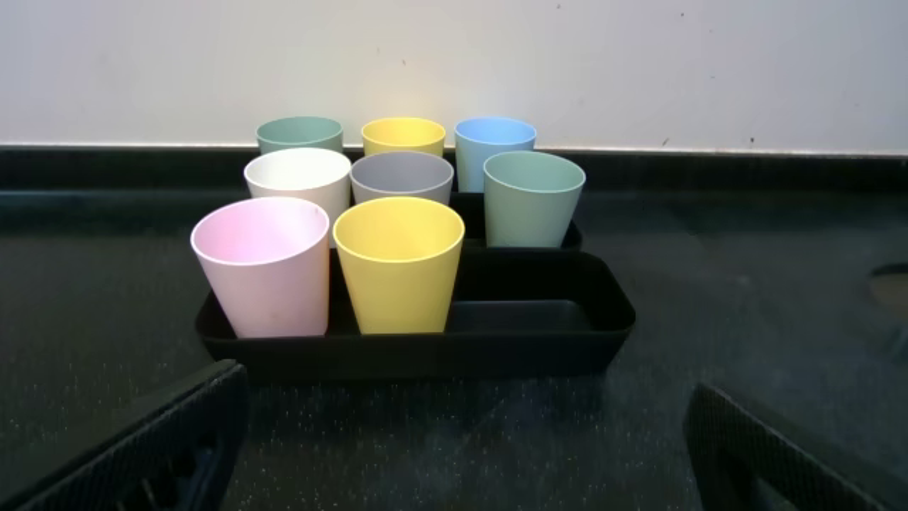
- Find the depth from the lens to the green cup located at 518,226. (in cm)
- Approx. 35.2cm.
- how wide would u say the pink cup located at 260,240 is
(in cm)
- Approx. 6.7cm.
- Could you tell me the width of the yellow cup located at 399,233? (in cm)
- Approx. 6.7cm.
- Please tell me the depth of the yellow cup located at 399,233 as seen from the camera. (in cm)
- Approx. 31.7cm.
